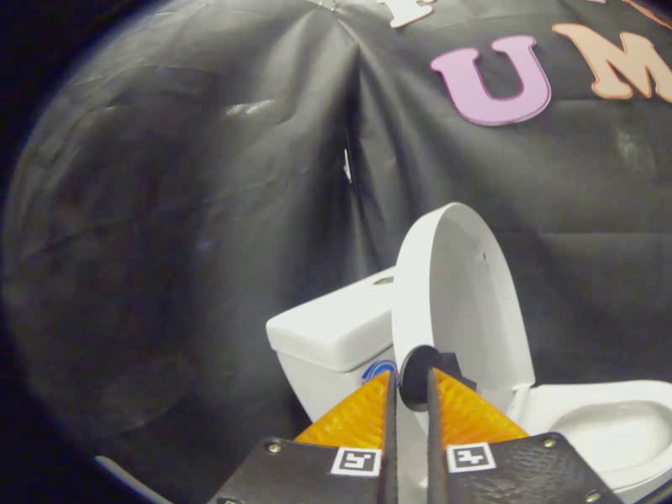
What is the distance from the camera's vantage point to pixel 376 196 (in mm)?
691

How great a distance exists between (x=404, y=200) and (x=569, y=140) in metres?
0.47

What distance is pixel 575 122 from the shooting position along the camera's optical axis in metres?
0.40

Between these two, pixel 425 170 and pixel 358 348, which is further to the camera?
pixel 425 170

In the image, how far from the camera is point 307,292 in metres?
0.57

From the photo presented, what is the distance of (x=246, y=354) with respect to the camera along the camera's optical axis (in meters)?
0.49

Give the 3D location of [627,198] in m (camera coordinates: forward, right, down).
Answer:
(0.342, 0.627, -0.161)

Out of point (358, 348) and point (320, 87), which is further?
point (320, 87)

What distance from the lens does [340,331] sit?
198 millimetres

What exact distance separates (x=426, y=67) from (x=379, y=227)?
612 millimetres

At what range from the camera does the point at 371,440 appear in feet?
0.24

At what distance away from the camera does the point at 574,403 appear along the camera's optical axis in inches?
10.33

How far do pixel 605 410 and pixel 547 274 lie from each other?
0.40 metres

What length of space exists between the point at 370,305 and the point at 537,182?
22.21 inches

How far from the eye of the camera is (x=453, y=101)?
0.62 m

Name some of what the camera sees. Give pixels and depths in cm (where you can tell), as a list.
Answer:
- small black round knob (423,358)
- tank (336,326): 20.6 cm

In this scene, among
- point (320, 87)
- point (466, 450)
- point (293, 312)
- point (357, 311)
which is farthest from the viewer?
point (320, 87)

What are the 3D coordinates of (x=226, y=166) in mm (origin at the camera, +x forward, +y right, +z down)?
(532, -243, -205)
